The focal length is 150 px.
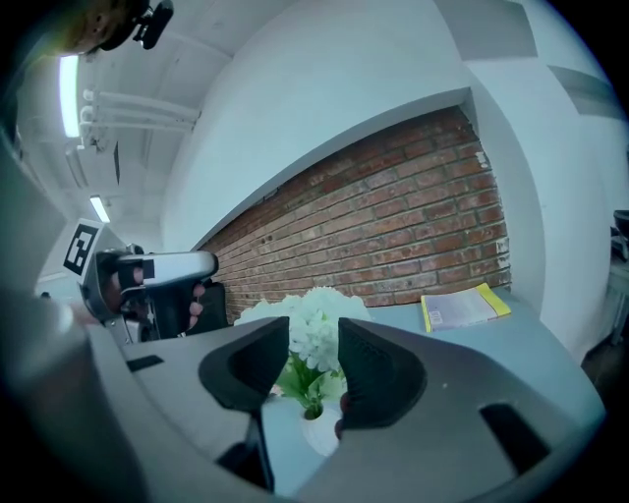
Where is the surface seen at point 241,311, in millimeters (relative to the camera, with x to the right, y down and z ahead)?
(-651, 596, 1213)

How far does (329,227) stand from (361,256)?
187 mm

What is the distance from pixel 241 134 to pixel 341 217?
761mm

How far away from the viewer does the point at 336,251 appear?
0.649 metres

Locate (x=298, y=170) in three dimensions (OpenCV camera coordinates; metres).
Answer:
(-0.064, -0.335, 0.608)

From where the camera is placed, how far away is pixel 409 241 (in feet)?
1.597

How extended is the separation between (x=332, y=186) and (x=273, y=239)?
1.469 ft

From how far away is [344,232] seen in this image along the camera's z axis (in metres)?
0.617

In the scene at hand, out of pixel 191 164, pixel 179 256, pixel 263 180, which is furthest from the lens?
pixel 191 164

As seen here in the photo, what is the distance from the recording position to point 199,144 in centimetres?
106.9

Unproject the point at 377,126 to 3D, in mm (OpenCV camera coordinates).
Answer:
(224, -415, 405)

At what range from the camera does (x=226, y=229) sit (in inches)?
44.74

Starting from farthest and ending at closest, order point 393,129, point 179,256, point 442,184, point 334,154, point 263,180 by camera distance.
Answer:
1. point 263,180
2. point 334,154
3. point 393,129
4. point 442,184
5. point 179,256

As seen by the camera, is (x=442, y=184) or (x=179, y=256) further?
(x=442, y=184)

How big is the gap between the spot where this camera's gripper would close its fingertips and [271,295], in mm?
907

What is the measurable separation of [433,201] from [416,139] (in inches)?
9.35

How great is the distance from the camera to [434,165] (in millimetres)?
393

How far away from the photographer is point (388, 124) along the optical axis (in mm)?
395

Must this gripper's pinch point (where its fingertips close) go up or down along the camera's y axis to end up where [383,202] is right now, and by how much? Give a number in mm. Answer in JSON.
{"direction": "up", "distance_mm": 218}

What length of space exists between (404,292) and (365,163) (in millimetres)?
530

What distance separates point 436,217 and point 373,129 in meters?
0.379

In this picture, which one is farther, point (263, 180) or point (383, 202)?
point (263, 180)

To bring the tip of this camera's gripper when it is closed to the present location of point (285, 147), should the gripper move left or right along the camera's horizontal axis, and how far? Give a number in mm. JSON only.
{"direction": "left", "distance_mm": 107}

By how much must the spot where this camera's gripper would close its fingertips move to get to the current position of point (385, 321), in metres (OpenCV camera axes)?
(0.262, 0.211, 0.351)

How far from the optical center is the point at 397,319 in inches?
17.41

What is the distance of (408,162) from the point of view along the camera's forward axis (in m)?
0.441
